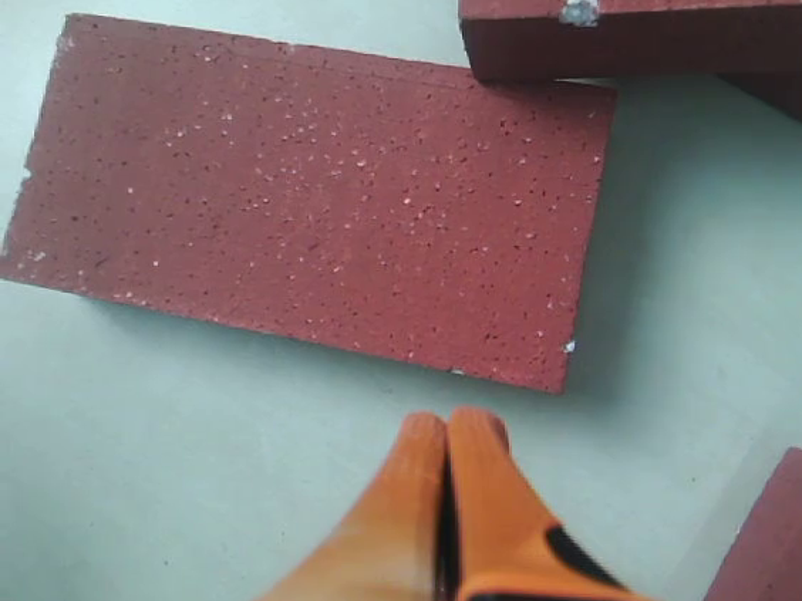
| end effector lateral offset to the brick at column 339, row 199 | 4 cm to the left |
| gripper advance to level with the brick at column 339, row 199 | 17 cm |
